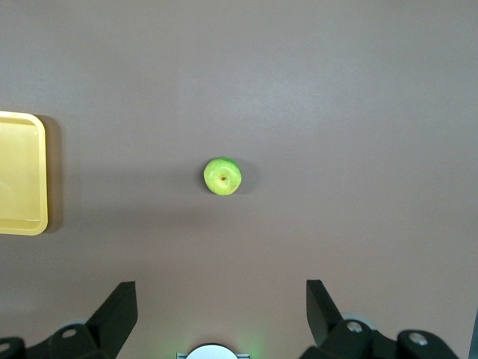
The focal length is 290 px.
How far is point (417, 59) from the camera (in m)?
0.62
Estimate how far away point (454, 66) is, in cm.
62.6
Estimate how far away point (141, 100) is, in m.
0.62
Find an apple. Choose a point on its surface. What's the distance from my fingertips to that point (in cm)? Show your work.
Where the fingertips would meet: pixel (221, 286), depth ≈ 16.4 cm
Apple: pixel (222, 177), depth ≈ 59.4 cm
Ahead = object depth - fingertip depth = 59.4 - 16.4 = 43.0 cm
Right of the fingertips ≈ -2.6 cm
Down from the fingertips ≈ -6.6 cm
Distance = √(ahead² + right² + down²) = √(43.0² + (-2.6)² + (-6.6)²) = 43.6 cm
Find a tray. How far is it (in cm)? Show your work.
Location: (24, 216)
Edge pixels: (23, 114), (23, 234)
Span in pixels = 234 - 114 = 120 px
Actual span ≈ 26.1 cm
Depth = focal length × actual span / span in pixels = 290 × 26.1 / 120 = 63.1 cm
